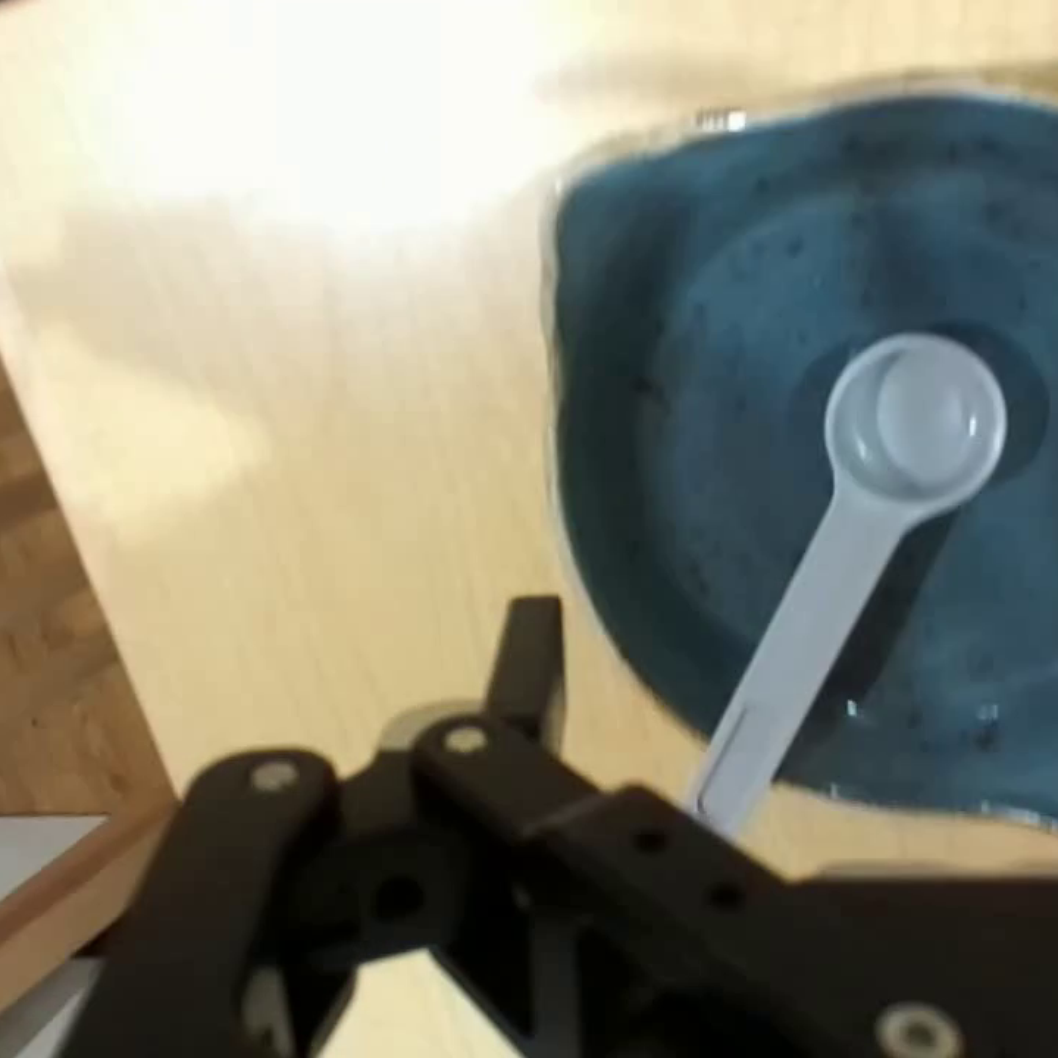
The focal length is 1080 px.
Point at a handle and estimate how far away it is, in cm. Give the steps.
Position in the image: (864, 526)
Edges: (760, 643), (824, 678)
Apparent size = sqrt((824 - 760)^2 + (678 - 643)^2) = 73 px
Physical size: about 1.9 cm
Depth = focal length * physical size / apparent size = 1080 * 1.9 / 73 = 28.1 cm
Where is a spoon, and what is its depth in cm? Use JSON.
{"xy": [917, 401], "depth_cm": 27.0}
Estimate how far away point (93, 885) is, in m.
0.57
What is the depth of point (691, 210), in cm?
25.6
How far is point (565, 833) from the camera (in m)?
0.09
